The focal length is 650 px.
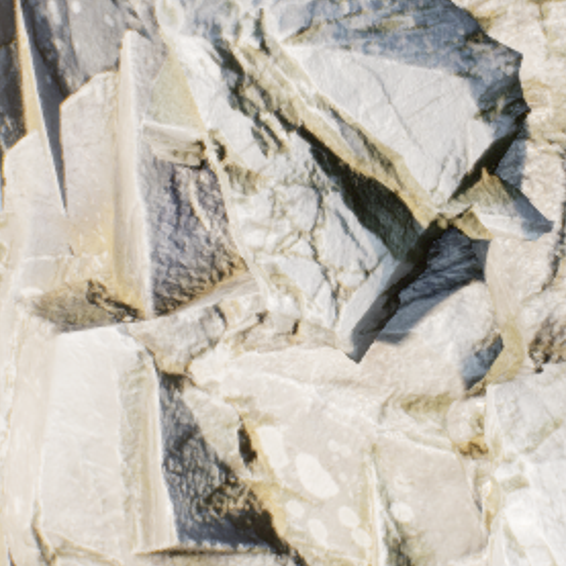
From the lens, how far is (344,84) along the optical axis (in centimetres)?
852

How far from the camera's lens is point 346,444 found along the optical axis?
10.4 meters

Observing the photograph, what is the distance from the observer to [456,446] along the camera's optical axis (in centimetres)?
955

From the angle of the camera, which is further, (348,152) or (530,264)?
(348,152)

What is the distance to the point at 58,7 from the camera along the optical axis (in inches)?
479

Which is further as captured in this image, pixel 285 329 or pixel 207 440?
pixel 207 440

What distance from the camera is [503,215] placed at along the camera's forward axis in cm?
825

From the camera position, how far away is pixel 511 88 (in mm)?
8095

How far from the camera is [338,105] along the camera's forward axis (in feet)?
28.3

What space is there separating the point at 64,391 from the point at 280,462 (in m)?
4.44

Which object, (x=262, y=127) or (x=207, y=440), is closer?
(x=262, y=127)

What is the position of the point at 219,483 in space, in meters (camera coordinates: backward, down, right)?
(-11.52, 3.26, -0.97)

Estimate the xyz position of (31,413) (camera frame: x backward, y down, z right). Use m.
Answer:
(-13.42, 2.38, -4.65)

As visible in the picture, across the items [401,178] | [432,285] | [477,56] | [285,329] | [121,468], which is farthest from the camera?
[121,468]

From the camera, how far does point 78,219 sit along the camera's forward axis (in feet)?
41.9

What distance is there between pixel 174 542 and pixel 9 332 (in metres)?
5.31

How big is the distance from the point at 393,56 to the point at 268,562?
27.3 feet

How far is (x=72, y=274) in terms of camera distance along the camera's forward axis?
1300 centimetres

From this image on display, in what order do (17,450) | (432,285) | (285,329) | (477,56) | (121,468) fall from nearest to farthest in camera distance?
(477,56), (432,285), (285,329), (121,468), (17,450)

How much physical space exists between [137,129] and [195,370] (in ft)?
14.1

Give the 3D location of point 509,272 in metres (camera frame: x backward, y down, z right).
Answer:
(-8.46, -0.16, 3.05)

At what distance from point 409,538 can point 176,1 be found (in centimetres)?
904

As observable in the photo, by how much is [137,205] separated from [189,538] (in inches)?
225
